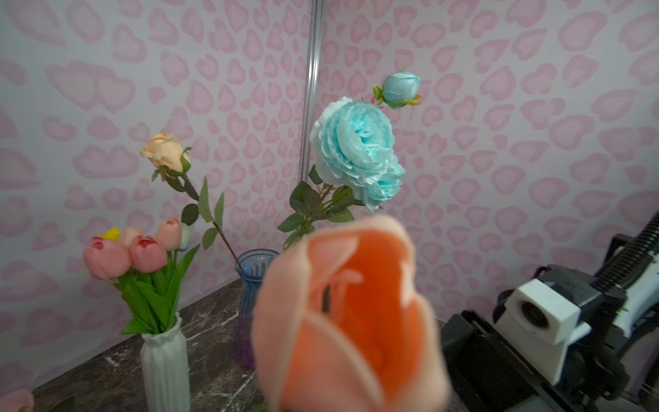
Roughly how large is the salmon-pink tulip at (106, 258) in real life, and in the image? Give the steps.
Real size ≈ 4.3 cm
Endpoints: (101, 237), (112, 278)
Size in pixels = √((112 − 101)² + (278 − 237)²) = 42 px
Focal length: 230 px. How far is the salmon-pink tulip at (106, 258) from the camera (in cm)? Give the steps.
Distance = focal length × real size / size in pixels = 230 × 4.3 / 42 = 23.5 cm
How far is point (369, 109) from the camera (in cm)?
19.8
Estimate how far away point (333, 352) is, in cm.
7.2
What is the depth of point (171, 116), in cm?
53.9
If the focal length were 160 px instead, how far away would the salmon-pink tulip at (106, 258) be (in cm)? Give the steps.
Distance = focal length × real size / size in pixels = 160 × 4.3 / 42 = 16.4 cm
